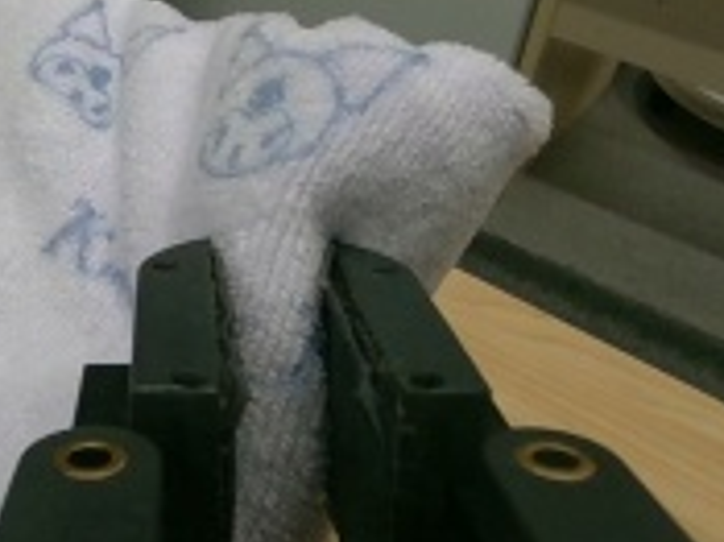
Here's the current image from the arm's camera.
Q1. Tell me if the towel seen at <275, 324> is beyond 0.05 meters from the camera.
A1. yes

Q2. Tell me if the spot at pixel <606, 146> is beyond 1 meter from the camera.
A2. yes

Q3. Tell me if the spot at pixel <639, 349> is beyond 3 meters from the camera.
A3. no

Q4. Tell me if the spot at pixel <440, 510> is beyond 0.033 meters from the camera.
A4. yes

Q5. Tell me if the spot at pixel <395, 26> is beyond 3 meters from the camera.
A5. no

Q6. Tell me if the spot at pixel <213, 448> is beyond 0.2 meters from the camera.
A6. no

